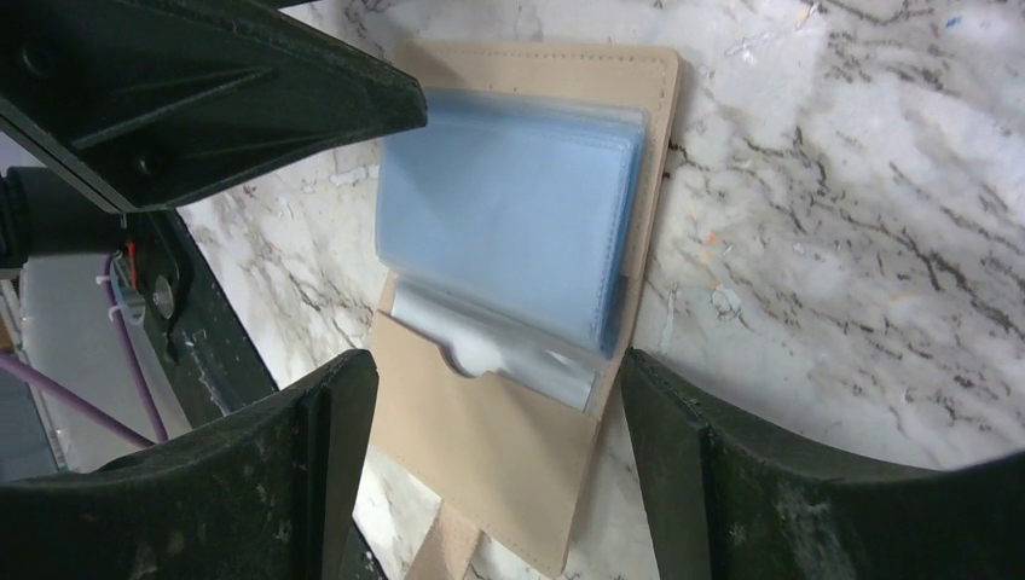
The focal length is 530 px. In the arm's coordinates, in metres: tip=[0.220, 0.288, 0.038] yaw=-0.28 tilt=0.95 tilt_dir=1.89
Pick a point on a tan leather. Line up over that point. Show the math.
Tan leather: at (488, 440)
Spot straight below the gripper: (538, 346)
Gap right in the picture: about -0.020 m
Gap up in the picture: about -0.035 m
Picture right, in the arm's axes = (cos(yaw), sin(yaw)) = (cos(-0.28), sin(-0.28)) = (0.961, -0.276)
Picture up, in the arm's axes = (-sin(yaw), cos(yaw)) = (0.276, 0.961)
Move = gap right * picture right + gap up * picture up = -0.020 * (0.961, -0.276) + (-0.035) * (0.276, 0.961) = (-0.029, -0.028) m
Goal = tip + move = (0.220, 0.288) + (-0.029, -0.028) = (0.191, 0.260) m
Distance to move = sqrt((-0.029)^2 + (-0.028)^2) = 0.040 m
Lined up already (within 0.02 m)? 0.040 >= 0.02, so no
